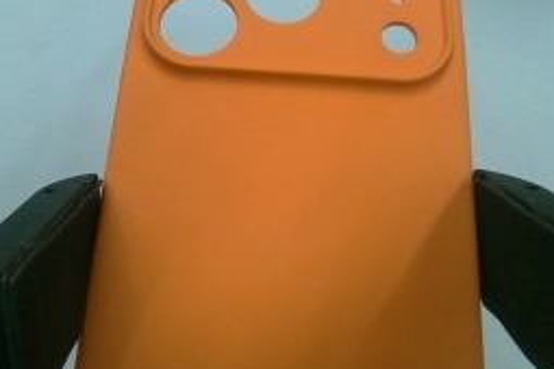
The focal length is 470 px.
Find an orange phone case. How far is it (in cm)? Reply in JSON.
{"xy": [283, 317], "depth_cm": 7.9}
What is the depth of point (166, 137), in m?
0.09
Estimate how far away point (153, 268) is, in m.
0.08
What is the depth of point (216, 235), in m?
0.08
